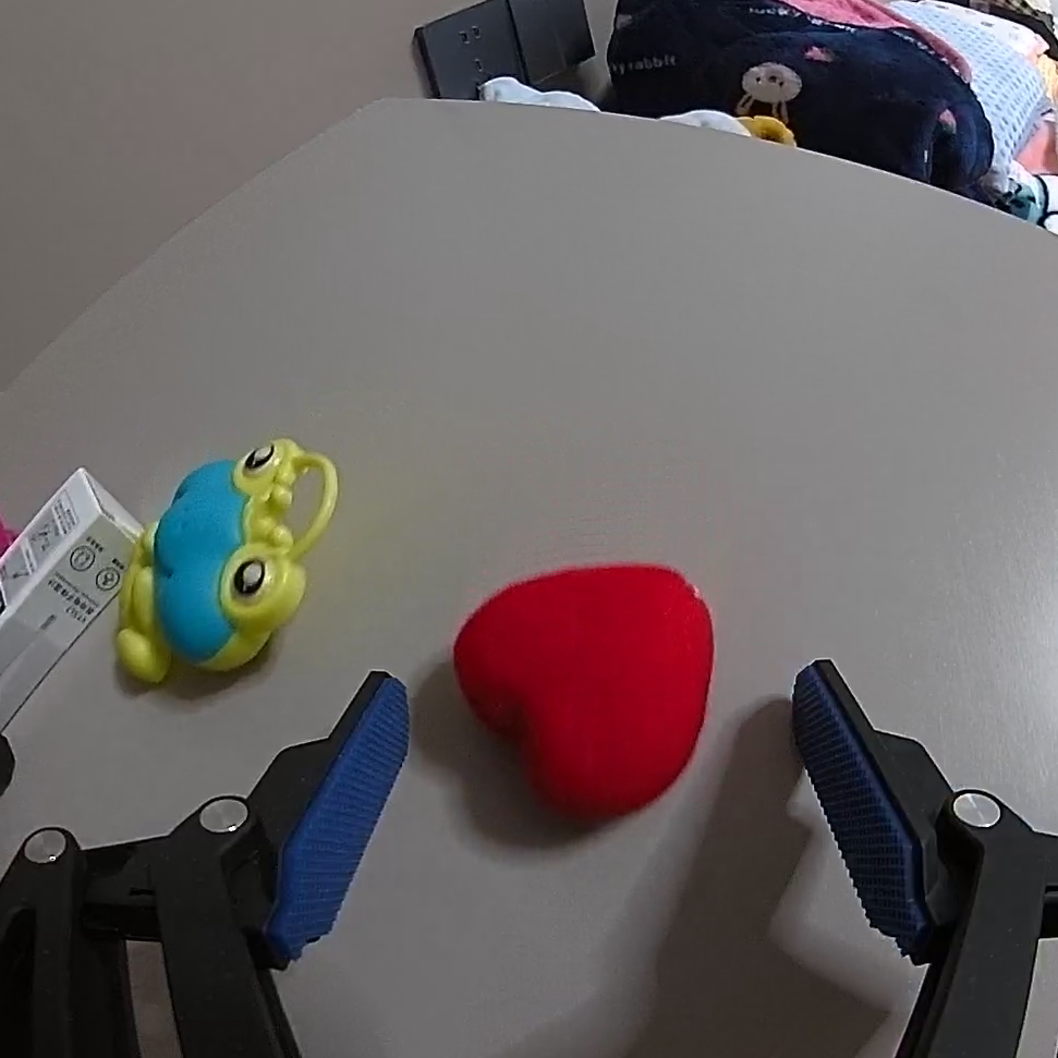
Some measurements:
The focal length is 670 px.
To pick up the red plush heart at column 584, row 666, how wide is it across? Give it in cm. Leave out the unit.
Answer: 4.0
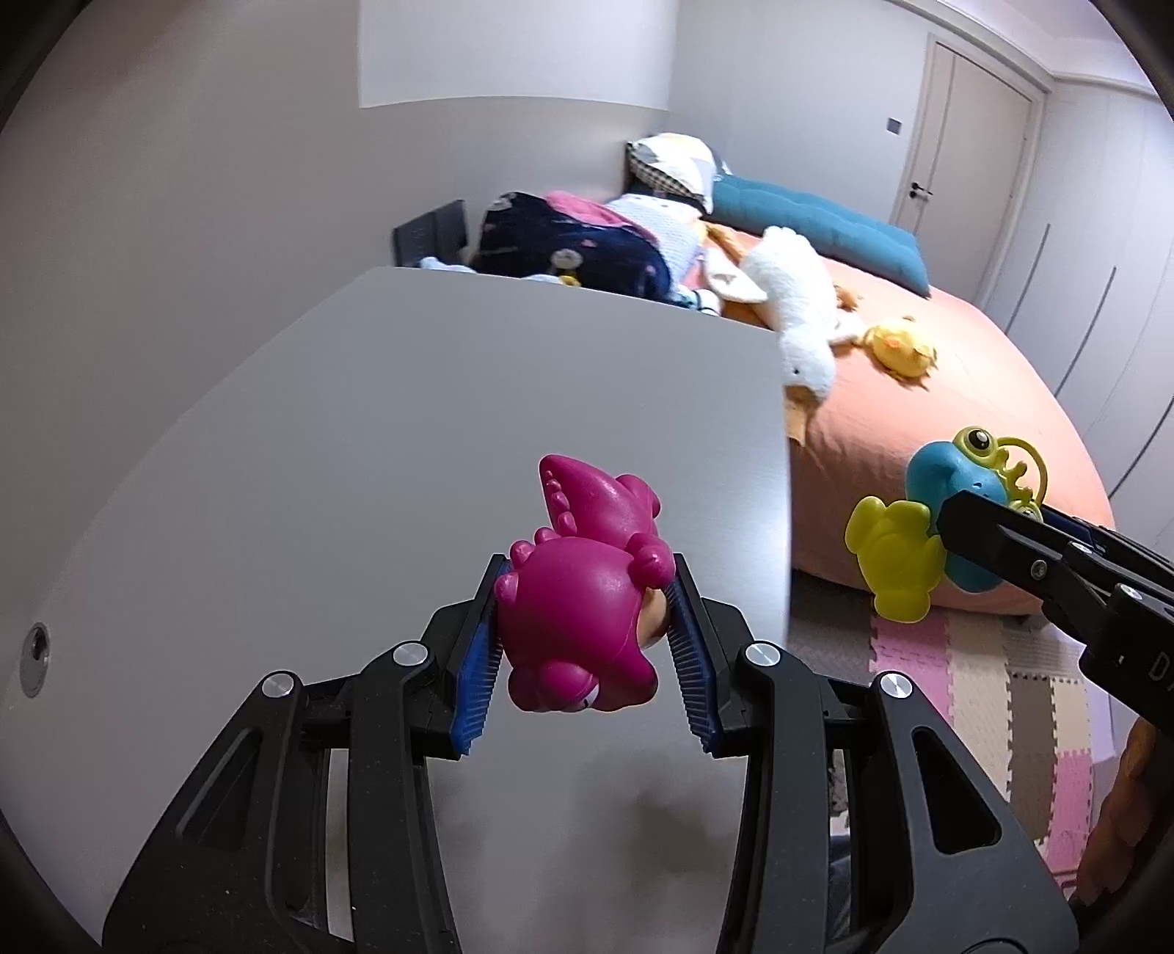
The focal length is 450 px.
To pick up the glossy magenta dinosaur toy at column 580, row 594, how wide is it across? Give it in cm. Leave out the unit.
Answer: 3.6
